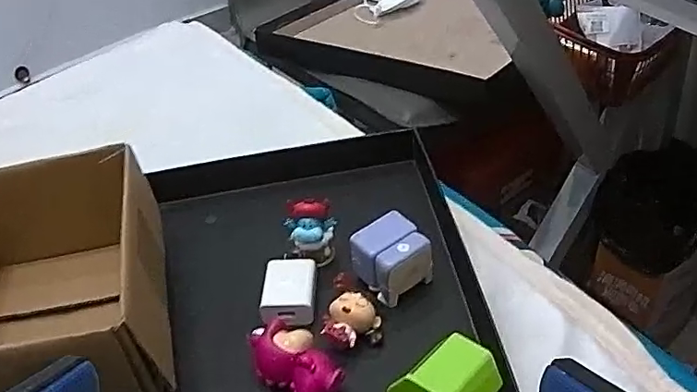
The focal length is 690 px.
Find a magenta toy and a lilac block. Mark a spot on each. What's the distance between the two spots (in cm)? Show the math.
Magenta toy: at (293, 368), depth ≈ 43.1 cm
Lilac block: at (391, 254), depth ≈ 47.2 cm
Offset in the image plane ≈ 9.7 cm
Depth offset = 47.2 − 43.1 = 4.1 cm
Total distance = √(offset in the image plane² + depth offset²) = √(9.7² + 4.1²) = 10.5 cm
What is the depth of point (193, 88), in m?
0.788
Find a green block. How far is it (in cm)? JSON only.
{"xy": [445, 389], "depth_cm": 37.6}
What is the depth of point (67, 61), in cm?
181.1
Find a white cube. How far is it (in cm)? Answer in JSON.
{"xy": [289, 289], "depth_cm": 48.7}
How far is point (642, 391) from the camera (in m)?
0.394
